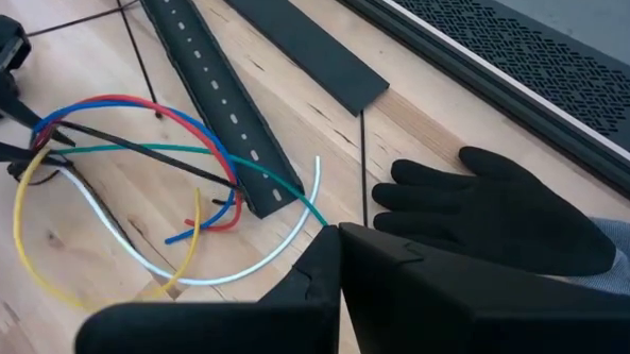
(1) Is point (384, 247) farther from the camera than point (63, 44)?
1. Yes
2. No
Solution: 2.
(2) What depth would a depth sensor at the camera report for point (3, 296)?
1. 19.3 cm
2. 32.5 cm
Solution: 2.
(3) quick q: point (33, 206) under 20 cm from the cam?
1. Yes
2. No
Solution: 2.
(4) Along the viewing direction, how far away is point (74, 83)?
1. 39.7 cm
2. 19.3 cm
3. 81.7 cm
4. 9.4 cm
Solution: 1.
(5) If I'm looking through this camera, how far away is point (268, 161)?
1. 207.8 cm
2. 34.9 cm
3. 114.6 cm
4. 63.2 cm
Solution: 2.
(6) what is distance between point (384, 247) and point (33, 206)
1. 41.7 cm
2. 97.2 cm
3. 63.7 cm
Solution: 1.
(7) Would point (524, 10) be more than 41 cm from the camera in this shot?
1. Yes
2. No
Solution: 1.
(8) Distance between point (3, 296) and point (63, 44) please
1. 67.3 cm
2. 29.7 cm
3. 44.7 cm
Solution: 2.
